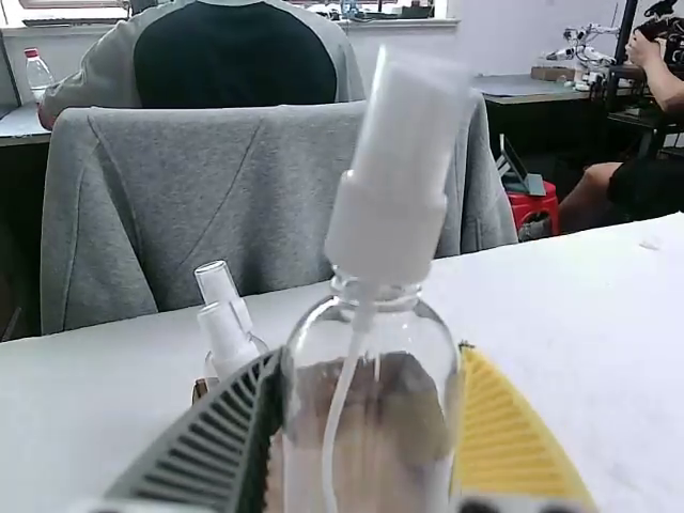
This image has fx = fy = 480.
Find the distance between point (486, 310) and point (479, 28). (Unit: cm)
236.8
what depth is point (486, 310) at
(Unit: cm)
46.2
Which is farther from the spot the photo was taken from, point (271, 259) or point (151, 410)?
point (271, 259)
Please tell me whether point (479, 28) or point (271, 131) is farther from the camera.
point (479, 28)
Give me the range from the camera to point (36, 19). (Unit: cm)
203.3
Using depth, how far is point (271, 131) from point (73, 45) (cm)?
208.4
